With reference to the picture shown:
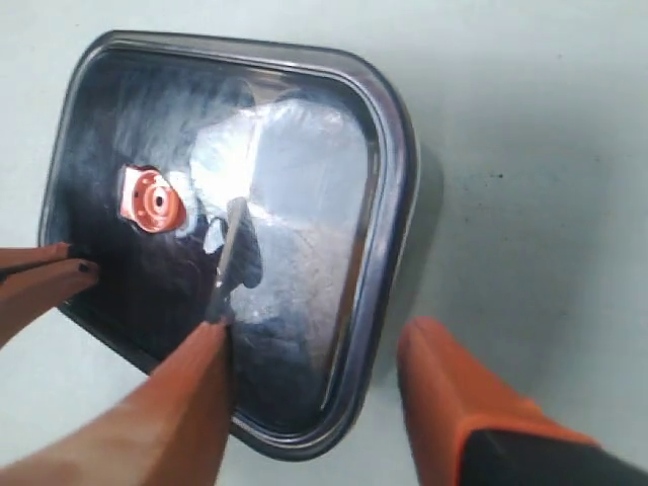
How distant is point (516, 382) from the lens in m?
0.21

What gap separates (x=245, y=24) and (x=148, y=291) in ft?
0.56

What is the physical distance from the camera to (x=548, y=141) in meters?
0.21

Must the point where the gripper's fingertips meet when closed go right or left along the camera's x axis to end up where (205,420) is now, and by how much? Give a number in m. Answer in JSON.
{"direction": "left", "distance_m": 0.022}

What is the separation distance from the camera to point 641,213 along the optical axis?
18.9cm

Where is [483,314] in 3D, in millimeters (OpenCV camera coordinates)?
(70, 41, 219)

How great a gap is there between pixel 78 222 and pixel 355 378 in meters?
0.18

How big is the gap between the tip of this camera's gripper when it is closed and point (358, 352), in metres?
0.05

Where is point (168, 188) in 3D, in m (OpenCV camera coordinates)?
(-0.070, -0.014, 0.227)

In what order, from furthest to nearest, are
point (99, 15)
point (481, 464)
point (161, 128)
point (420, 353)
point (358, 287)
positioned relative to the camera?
1. point (99, 15)
2. point (161, 128)
3. point (358, 287)
4. point (420, 353)
5. point (481, 464)

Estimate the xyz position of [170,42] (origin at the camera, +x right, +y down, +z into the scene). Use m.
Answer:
(-0.070, -0.083, 0.233)

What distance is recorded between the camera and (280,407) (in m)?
0.18

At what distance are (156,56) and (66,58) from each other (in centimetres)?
22.1

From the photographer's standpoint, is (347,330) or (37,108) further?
(37,108)

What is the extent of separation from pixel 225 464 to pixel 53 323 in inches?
7.71

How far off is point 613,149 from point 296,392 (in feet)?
0.50

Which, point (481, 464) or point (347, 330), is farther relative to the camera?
point (347, 330)

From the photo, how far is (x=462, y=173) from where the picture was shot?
22.7 cm

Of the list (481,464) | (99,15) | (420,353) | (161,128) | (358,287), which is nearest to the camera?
(481,464)

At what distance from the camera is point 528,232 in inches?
8.29

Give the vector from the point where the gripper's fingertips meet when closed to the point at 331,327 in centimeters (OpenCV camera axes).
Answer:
(0.4, 0.5, 5.1)

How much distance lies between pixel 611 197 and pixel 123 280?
21.9 centimetres

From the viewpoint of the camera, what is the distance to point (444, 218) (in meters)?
0.23

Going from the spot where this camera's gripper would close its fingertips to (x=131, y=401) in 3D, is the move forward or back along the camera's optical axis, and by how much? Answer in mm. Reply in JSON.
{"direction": "back", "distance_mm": 41}

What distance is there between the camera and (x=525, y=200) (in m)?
0.21

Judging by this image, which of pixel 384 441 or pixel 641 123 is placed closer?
pixel 641 123

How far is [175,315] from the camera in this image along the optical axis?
0.733ft
